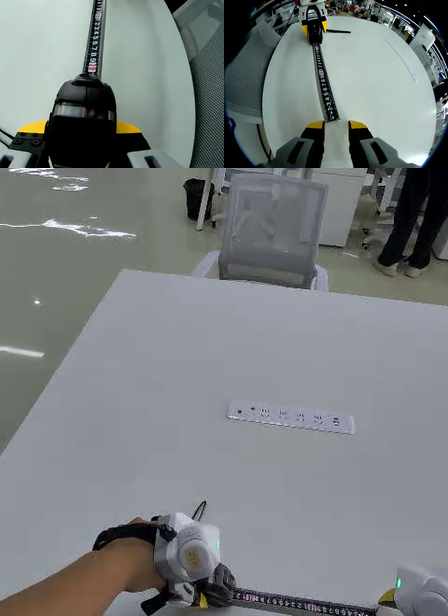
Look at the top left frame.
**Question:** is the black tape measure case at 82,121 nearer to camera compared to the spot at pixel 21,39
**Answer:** yep

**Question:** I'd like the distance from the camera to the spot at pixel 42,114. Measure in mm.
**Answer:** The camera is 136 mm from the spot at pixel 42,114.

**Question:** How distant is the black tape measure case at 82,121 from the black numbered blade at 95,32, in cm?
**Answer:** About 15.4 cm apart.

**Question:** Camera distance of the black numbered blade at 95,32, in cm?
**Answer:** I'd estimate 18.4 cm.

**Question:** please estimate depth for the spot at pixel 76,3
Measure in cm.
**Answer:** Estimated at 21.0 cm.

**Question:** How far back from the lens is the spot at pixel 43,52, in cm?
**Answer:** It's about 16.1 cm away.

